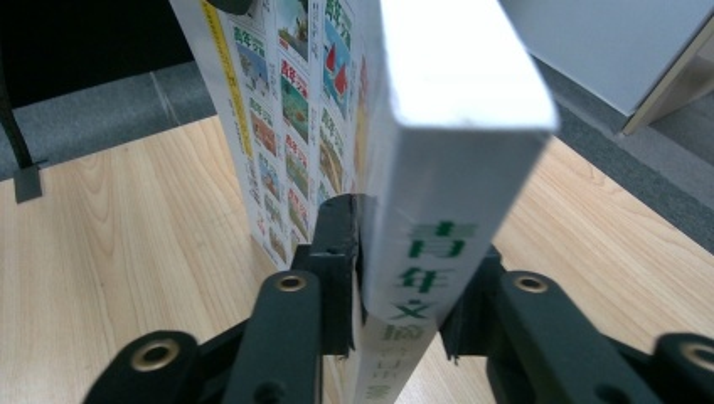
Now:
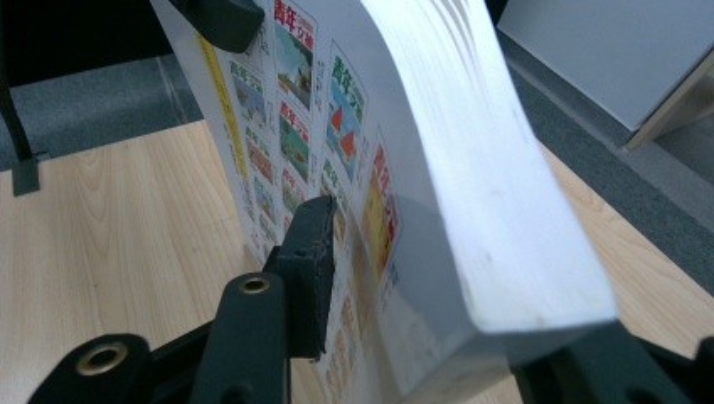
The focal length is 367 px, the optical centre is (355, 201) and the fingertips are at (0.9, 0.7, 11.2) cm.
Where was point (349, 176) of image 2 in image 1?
[343, 114]
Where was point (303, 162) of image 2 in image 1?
[304, 121]
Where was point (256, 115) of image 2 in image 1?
[259, 82]
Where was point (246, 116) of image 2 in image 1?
[250, 86]
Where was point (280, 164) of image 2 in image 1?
[282, 131]
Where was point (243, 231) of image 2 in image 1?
[248, 219]
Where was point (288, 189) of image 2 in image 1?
[291, 156]
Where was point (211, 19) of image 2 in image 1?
out of view
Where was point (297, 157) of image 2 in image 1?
[298, 117]
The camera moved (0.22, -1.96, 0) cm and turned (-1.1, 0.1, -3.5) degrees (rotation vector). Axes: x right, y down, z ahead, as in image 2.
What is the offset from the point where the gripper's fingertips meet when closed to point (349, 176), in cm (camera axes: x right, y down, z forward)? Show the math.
Same point in image 1: (343, 114)
Lens distortion: small
With the camera's turn undone = (343, 114) rotated by (1.1, -0.1, 3.5) degrees = (348, 106)
Disparity in y = 106 - 176 = -70 px
Pixels from centre = 106 - 201 = -95 px
Depth = (focal length * move down - pixels from centre * move ahead) / disparity = (367 * (-1.96) - (-95) * 0) / (-70) = (-719.32 - 0) / (-70) = -719.32 / (-70) = 10.3 cm
Right of the camera = (x - centre x) * depth / focal length = (349 - 355) * 10.3 / 367 = -0.2 cm
Down from the camera = (y - centre y) * depth / focal length = (176 - 201) * 10.3 / 367 = -0.7 cm
From the fingertips = (right, down, depth) - fingertips = (-0.2, -0.7, 10.3) - (0.9, 0.7, 11.2) = (-1.1, -1.4, -0.9) cm
Is that point where the fingertips would close? maybe
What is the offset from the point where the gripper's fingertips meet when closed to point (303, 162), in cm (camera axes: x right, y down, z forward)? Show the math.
Same point in image 1: (304, 121)
Lens distortion: small
With the camera's turn undone = (304, 121) rotated by (1.1, -0.1, 3.5) degrees = (308, 111)
Disparity in y = 111 - 162 = -51 px
Pixels from centre = 111 - 201 = -90 px
Depth = (focal length * move down - pixels from centre * move ahead) / disparity = (367 * (-1.96) - (-90) * 0) / (-51) = (-719.32 - 0) / (-51) = -719.32 / (-51) = 14.1 cm
Right of the camera = (x - centre x) * depth / focal length = (303 - 355) * 14.1 / 367 = -2.0 cm
Down from the camera = (y - centre y) * depth / focal length = (162 - 201) * 14.1 / 367 = -1.5 cm
From the fingertips = (right, down, depth) - fingertips = (-2.0, -1.5, 14.1) - (0.9, 0.7, 11.2) = (-2.9, -2.2, 2.9) cm
Is that point where the fingertips would close? no
